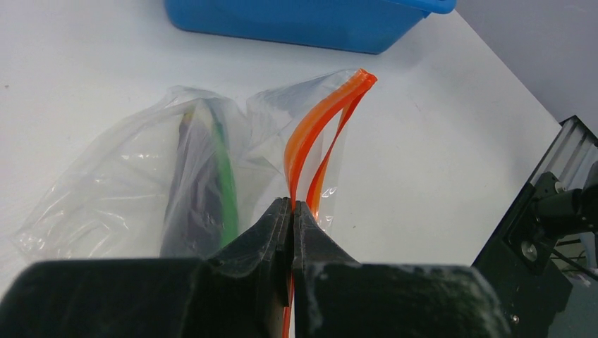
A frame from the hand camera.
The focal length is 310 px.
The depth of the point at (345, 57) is forty-seven centimetres.
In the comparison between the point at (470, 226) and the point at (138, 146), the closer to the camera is the point at (138, 146).
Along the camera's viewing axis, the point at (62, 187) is twenty-eight centimetres out.
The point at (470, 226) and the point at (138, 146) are forty-four centimetres apart.
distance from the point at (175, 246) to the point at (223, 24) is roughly twenty-seven centimetres
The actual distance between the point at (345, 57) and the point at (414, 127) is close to fifteen centimetres.
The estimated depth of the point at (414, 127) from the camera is forty-seven centimetres.
